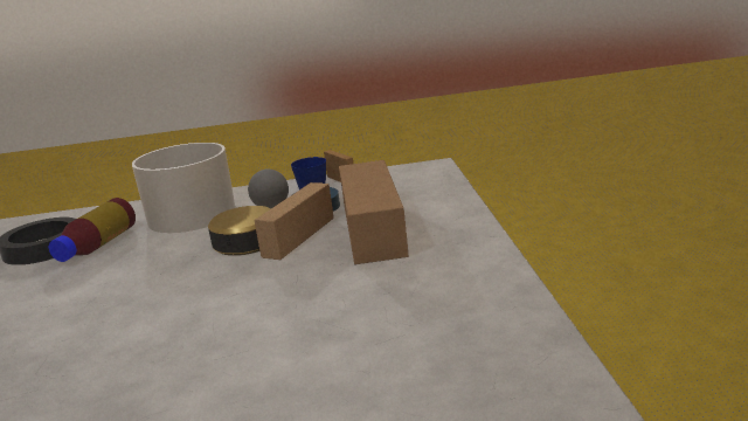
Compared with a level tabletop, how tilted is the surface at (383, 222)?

90°

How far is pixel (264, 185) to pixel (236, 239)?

13.8 centimetres

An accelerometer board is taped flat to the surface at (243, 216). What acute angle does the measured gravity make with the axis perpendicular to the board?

0°

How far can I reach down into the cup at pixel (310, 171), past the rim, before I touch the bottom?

3.5 centimetres

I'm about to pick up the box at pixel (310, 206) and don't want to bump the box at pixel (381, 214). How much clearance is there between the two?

1.6 centimetres

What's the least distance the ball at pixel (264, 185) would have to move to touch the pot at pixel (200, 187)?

2.5 centimetres

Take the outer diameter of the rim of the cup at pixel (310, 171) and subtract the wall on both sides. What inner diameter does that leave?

5.2 centimetres

